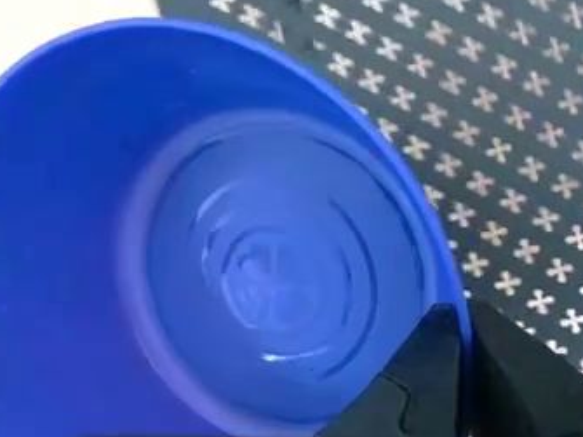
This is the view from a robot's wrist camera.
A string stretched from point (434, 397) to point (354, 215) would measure eight centimetres.
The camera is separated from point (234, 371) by sixteen centimetres.
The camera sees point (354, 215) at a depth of fourteen centimetres.
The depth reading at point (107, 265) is sixteen centimetres.
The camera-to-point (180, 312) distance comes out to sixteen centimetres.
